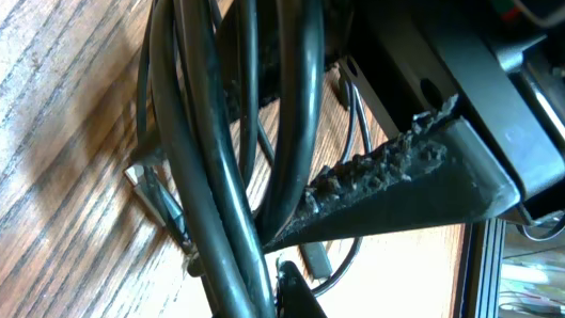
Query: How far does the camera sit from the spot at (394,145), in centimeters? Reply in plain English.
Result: The z-distance from the camera to the spot at (394,145) is 7.1 cm.
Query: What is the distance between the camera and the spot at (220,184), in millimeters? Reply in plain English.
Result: The spot at (220,184) appears at a camera distance of 62 mm.
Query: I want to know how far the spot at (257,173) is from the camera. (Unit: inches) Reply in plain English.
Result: Looking through the camera, the spot at (257,173) is about 7.3 in away.
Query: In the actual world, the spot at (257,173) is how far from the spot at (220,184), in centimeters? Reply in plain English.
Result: The direct distance between the spot at (257,173) and the spot at (220,184) works out to 12.4 cm.
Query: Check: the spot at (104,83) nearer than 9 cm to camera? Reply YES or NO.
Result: NO
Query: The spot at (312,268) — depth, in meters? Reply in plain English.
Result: Measured from the camera, the spot at (312,268) is 0.210 m away.
